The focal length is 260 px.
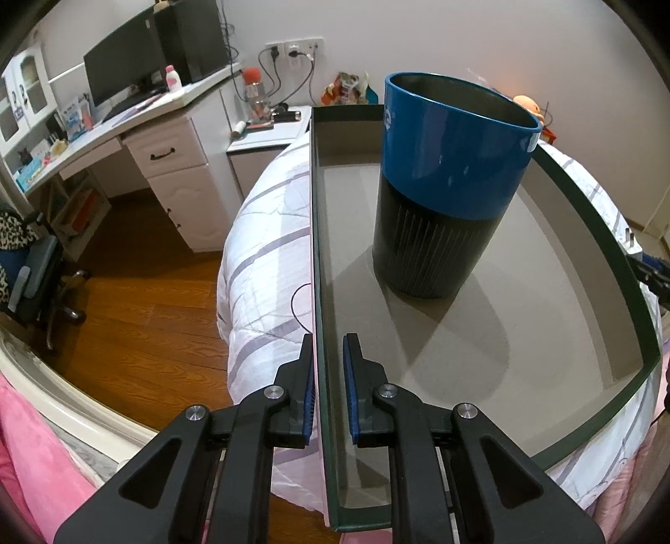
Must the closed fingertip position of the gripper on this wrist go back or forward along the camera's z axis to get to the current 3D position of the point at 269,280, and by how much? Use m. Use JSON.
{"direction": "forward", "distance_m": 0.033}

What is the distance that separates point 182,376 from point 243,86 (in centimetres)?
117.0

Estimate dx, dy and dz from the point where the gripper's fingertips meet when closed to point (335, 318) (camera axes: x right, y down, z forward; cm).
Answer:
(0.5, -1.0, 1.7)

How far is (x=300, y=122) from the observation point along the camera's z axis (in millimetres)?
893

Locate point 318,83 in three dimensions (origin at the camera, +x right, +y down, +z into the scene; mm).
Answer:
(-43, -845, 911)

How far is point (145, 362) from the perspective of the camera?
824 mm

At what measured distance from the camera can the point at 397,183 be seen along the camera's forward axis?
10.1 centimetres

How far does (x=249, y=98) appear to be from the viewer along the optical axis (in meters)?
0.833

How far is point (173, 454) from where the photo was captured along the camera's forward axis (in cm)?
5.1

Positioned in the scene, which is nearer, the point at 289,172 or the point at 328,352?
the point at 328,352

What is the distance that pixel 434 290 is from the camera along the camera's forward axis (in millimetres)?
141

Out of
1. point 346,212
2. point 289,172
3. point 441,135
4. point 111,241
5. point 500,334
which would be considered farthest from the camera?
point 111,241

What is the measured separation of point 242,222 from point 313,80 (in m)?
1.063

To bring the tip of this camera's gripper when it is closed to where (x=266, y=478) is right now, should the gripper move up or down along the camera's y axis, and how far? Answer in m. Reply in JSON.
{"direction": "down", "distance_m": 0.019}

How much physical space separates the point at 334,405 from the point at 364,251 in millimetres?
100

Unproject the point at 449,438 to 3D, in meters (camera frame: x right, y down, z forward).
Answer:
(0.037, 0.050, 0.061)

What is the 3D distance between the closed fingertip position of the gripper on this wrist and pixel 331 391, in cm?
2.6

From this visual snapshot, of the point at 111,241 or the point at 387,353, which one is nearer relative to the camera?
the point at 387,353

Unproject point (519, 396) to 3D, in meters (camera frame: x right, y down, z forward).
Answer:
(0.113, 0.071, 0.108)

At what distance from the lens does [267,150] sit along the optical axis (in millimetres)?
836

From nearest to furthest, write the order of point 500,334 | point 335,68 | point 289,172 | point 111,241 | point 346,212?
point 500,334, point 346,212, point 289,172, point 335,68, point 111,241

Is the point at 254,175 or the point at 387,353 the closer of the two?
the point at 387,353

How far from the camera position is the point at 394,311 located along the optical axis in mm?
147

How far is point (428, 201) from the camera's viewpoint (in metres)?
0.096

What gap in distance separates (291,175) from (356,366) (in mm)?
191

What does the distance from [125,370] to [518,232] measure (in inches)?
50.55
